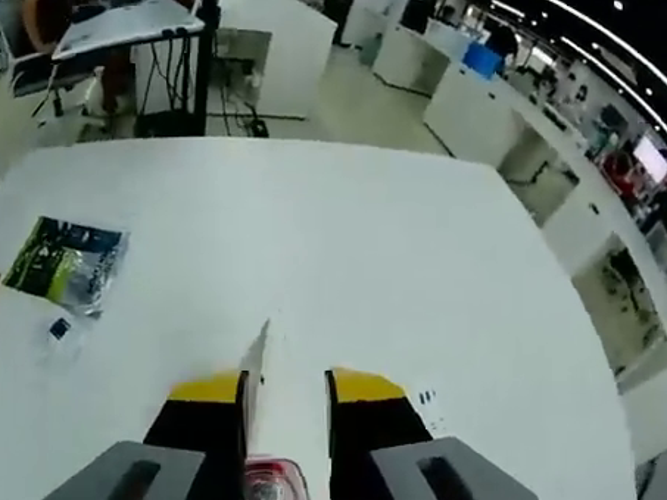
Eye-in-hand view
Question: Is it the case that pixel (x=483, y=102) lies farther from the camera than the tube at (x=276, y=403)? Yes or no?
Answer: Yes

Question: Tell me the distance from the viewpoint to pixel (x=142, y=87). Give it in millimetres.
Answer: 1432 millimetres

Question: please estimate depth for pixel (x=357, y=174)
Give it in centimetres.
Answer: 56.0 centimetres

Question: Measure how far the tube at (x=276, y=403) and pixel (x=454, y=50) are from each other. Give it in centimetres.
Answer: 328.3 centimetres

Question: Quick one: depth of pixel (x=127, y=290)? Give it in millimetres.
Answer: 291 millimetres

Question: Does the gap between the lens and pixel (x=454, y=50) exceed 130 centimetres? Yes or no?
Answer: Yes

